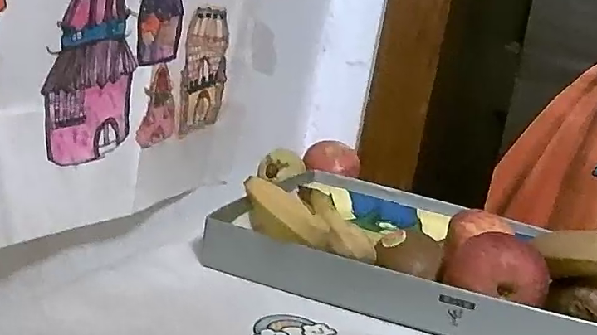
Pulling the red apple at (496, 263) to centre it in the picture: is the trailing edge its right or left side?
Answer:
right
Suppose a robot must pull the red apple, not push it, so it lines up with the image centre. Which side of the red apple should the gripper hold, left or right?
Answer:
left
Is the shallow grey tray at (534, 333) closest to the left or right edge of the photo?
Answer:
right
